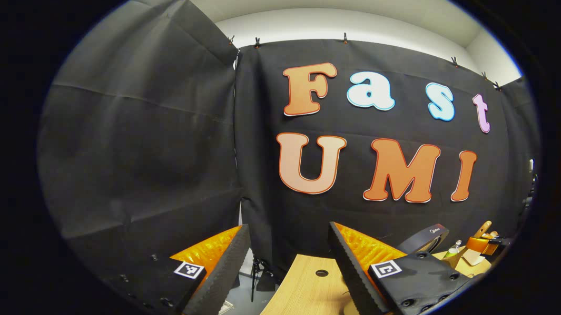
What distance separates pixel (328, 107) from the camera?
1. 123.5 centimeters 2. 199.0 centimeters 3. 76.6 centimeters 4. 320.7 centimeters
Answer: 3
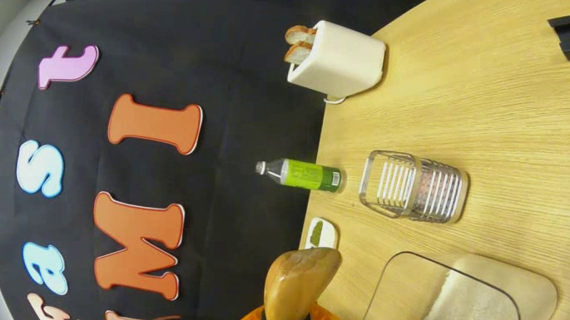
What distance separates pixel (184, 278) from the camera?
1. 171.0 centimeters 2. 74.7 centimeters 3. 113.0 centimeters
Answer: 2
